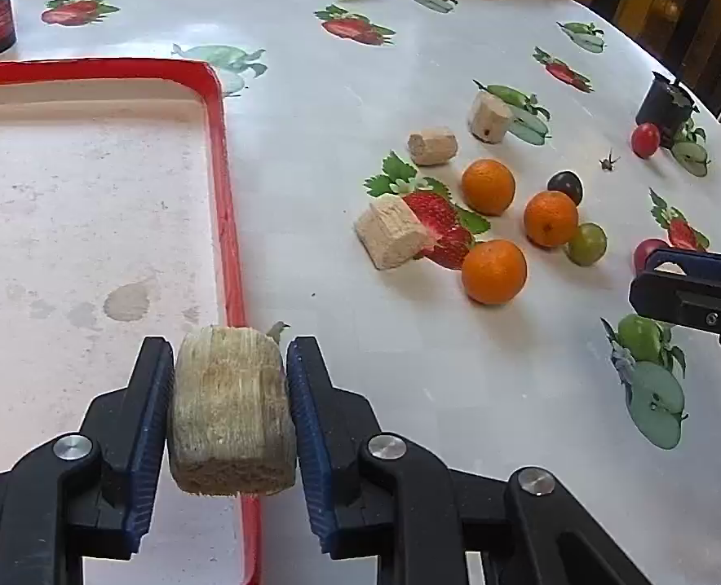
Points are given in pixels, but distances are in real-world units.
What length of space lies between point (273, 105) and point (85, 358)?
0.22 m

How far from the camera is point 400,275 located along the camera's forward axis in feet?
0.86

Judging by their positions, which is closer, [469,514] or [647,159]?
[469,514]

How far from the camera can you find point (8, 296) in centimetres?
18.5

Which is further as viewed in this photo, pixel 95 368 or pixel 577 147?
pixel 577 147

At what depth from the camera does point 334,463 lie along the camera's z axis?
0.08 m

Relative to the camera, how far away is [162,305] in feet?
0.69

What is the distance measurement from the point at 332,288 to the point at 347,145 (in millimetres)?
118

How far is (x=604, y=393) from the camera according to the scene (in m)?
0.25

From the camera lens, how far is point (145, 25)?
35.8 cm

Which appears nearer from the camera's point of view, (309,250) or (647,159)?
(309,250)

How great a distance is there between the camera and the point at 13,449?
0.15 metres

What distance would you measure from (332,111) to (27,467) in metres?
0.31

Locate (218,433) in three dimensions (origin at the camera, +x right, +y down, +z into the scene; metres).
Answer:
(-0.027, 0.029, 0.096)

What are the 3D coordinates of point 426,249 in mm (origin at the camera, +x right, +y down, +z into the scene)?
(37, -23, 278)

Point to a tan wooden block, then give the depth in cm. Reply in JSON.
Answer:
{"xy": [231, 414], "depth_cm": 9.9}

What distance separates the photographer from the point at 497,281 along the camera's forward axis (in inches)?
9.73

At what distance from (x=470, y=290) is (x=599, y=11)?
158.3 cm

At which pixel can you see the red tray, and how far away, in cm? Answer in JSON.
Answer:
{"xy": [144, 191], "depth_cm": 24.4}
